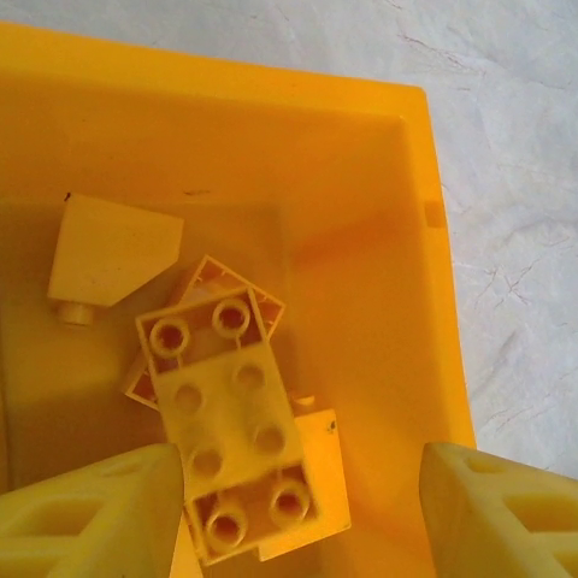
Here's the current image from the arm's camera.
1. The yellow bin at column 430, row 181 stays put; if you carried the yellow brick at column 225, row 422 there, would you move it right or left across the image?
Options: right | left
right
2. Toward the yellow bin at column 430, row 181 in the image: is the yellow brick at column 225, row 422 moved up or down?
Options: up | down
up
3. fingertips past the yellow bin at column 430, row 181 after moving the gripper 2.4 cm forward?
Options: Yes | No
No
